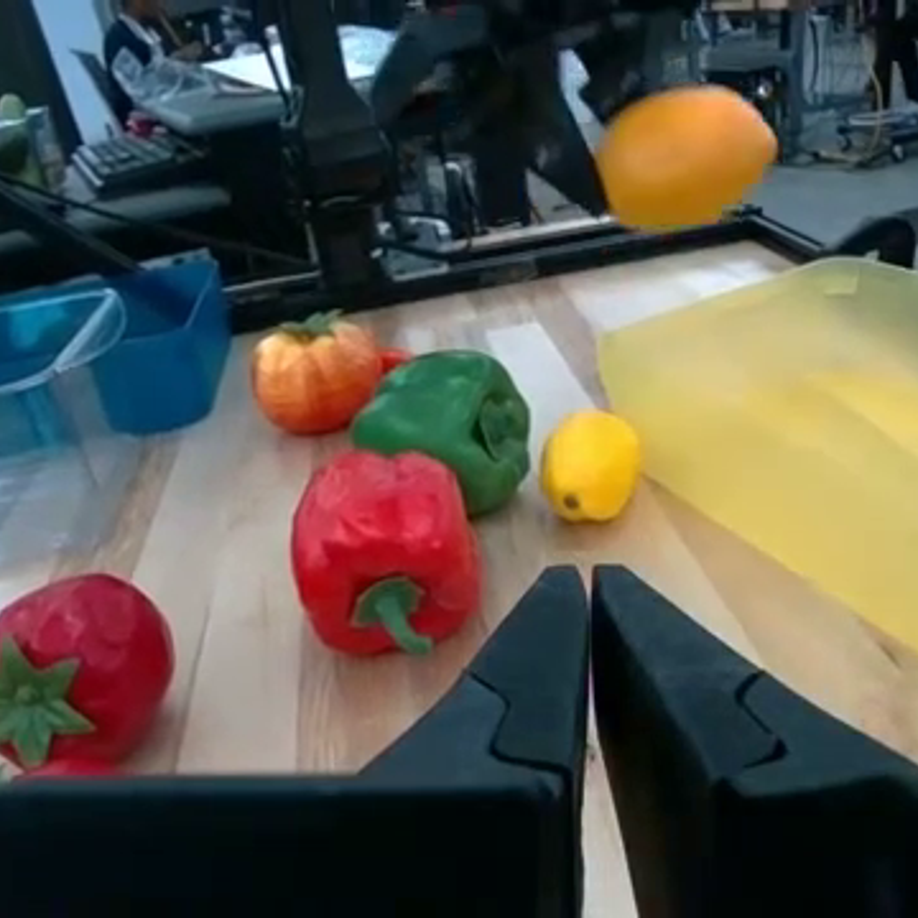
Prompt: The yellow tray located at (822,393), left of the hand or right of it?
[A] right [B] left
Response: [A] right

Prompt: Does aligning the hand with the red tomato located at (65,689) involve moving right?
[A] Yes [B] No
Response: [B] No

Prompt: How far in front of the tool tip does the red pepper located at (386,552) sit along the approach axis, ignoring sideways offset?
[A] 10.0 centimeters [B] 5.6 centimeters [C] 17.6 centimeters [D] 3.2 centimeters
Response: [C] 17.6 centimeters

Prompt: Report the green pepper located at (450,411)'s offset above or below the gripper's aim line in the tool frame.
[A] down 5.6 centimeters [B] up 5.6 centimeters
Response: [A] down 5.6 centimeters

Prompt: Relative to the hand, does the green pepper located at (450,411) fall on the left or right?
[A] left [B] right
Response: [A] left

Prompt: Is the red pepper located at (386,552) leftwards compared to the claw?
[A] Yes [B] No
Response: [A] Yes

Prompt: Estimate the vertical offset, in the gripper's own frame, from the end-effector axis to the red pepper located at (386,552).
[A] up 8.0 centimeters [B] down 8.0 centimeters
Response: [B] down 8.0 centimeters

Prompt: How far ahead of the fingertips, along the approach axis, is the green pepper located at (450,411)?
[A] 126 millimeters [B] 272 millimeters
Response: [B] 272 millimeters

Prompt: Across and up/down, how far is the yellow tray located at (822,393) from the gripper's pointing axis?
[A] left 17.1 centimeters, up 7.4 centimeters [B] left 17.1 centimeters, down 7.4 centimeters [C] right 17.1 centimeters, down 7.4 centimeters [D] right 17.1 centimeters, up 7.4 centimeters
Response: [C] right 17.1 centimeters, down 7.4 centimeters

